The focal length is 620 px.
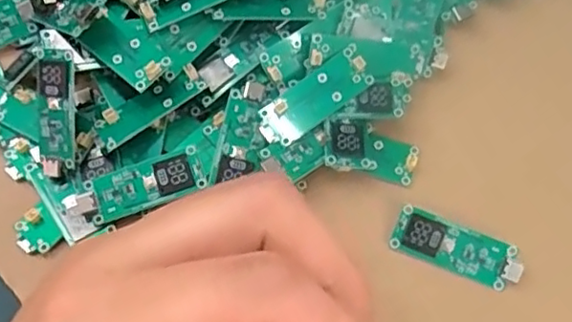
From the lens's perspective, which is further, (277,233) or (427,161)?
(427,161)

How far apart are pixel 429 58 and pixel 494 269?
0.312ft

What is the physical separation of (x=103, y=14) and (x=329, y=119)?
0.104m

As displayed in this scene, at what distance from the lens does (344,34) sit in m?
0.264

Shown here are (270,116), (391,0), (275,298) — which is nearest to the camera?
(275,298)

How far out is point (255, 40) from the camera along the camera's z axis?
268 mm

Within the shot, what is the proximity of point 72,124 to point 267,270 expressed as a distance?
0.534 ft

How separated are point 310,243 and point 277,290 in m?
0.018

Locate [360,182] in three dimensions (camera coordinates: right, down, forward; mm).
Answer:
(31, 9, 260)

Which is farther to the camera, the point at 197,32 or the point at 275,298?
the point at 197,32

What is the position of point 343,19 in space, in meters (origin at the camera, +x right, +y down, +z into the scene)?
(0.025, -0.060, 0.264)

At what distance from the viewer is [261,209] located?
132mm

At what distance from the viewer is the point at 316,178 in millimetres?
257

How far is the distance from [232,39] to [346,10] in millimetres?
51

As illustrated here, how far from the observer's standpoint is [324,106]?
0.845ft

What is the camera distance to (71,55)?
0.818 ft

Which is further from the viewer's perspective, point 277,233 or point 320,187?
point 320,187

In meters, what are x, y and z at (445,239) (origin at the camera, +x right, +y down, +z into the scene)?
(0.064, 0.031, 0.247)

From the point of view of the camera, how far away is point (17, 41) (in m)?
0.288

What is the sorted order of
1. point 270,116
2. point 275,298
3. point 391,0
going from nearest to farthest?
point 275,298
point 270,116
point 391,0

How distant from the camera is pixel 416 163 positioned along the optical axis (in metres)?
0.264

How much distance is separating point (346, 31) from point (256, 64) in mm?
41

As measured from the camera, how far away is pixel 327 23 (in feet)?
0.867
